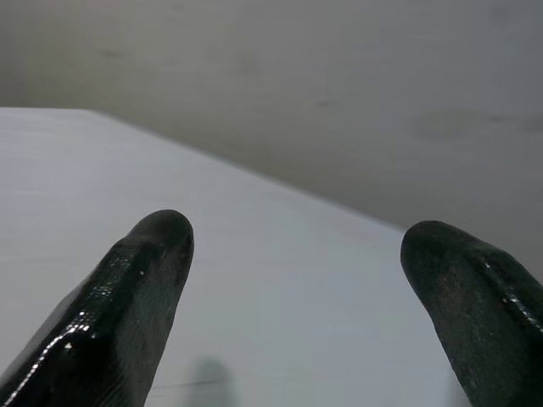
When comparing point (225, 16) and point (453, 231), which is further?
point (225, 16)

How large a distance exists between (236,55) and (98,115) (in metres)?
0.324

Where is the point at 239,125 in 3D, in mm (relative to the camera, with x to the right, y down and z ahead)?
(-78, -179, 800)

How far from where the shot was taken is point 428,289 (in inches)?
3.47

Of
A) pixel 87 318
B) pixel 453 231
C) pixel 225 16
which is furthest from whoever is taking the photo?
pixel 225 16

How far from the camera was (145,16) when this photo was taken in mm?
793

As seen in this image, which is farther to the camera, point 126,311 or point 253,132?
point 253,132

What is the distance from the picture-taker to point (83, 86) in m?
0.958

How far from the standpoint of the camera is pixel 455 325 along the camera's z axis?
0.255 feet

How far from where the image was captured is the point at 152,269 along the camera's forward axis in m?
0.070

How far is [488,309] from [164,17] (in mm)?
888

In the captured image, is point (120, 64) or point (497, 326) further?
point (120, 64)

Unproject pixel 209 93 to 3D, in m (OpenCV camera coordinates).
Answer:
(-0.146, -0.251, 0.793)

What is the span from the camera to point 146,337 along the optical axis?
0.068 meters

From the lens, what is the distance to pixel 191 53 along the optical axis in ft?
2.565

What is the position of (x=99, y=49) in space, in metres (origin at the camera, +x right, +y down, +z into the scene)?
(-0.444, -0.392, 0.877)

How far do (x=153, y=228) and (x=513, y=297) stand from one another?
0.077 meters

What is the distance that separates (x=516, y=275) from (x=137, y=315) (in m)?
0.072

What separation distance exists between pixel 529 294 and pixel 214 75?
0.805 metres

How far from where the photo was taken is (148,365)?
2.76 inches

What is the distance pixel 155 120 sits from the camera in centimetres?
84.9

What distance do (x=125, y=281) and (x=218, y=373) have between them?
0.144m

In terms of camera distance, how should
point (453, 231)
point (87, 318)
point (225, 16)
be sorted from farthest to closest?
point (225, 16) > point (453, 231) > point (87, 318)
